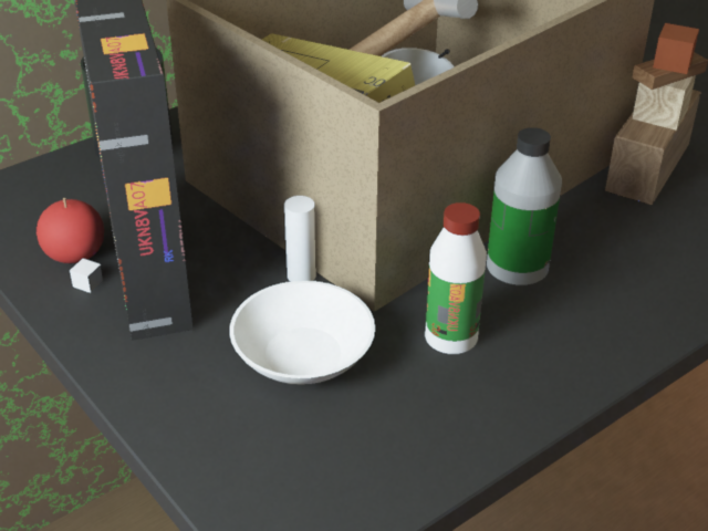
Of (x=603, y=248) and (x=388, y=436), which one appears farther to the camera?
(x=603, y=248)

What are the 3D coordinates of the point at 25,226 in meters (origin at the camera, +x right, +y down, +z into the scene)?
(-0.343, -0.041, 1.143)

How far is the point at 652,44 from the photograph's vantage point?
1.470 meters

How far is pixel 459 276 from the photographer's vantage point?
36.99 inches

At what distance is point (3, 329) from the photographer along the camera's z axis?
1640mm

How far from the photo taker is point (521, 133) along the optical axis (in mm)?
1007

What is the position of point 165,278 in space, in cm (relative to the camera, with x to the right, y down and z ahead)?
(-16.8, 1.1, 97.3)

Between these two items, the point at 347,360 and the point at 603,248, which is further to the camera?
the point at 603,248

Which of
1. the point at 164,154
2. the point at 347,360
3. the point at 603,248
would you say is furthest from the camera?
the point at 603,248

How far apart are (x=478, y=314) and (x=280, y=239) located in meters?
0.238

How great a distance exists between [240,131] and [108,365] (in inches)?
10.47

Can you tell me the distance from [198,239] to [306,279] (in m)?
0.135

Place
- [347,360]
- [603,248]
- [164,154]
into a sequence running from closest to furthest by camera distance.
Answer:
1. [164,154]
2. [347,360]
3. [603,248]

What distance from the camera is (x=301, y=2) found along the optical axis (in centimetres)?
119.4

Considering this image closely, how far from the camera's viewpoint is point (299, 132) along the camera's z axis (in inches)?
39.52

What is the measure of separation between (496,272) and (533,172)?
12.2 cm

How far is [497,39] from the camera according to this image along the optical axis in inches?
51.67

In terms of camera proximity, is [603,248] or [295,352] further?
[603,248]

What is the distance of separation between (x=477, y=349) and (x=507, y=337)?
33 mm

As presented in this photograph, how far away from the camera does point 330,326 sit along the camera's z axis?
3.323 feet

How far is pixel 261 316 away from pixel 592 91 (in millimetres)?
423

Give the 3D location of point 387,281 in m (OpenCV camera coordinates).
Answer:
(0.032, 0.015, 1.033)

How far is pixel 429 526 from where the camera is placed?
84.8cm
